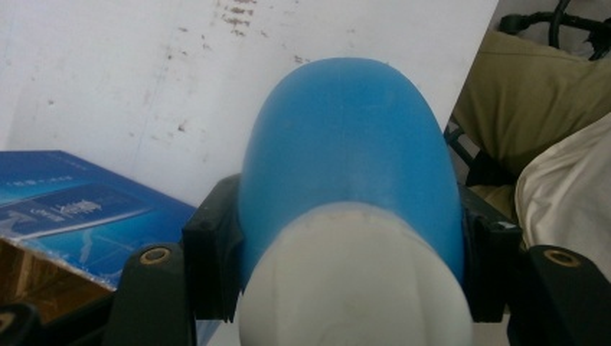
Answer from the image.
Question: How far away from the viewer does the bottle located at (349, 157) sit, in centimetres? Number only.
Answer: 7.9

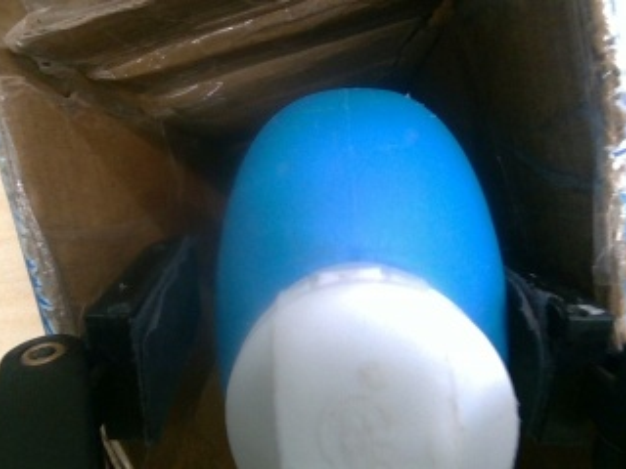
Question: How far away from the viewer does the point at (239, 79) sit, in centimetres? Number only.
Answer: 13.6

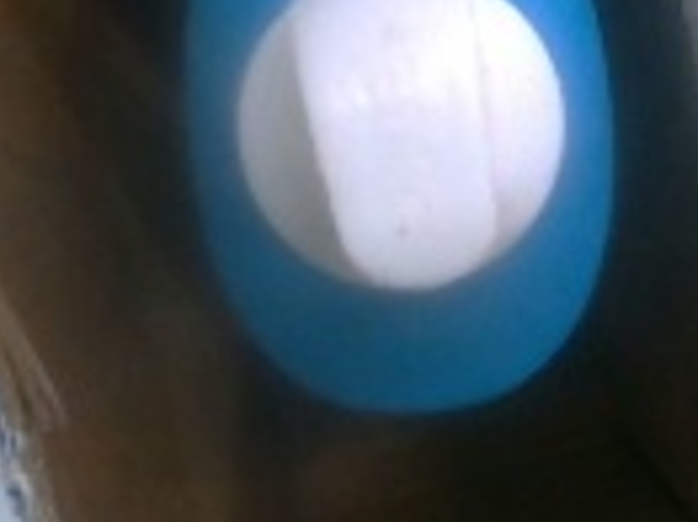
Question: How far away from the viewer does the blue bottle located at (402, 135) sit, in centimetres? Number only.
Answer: 10.7

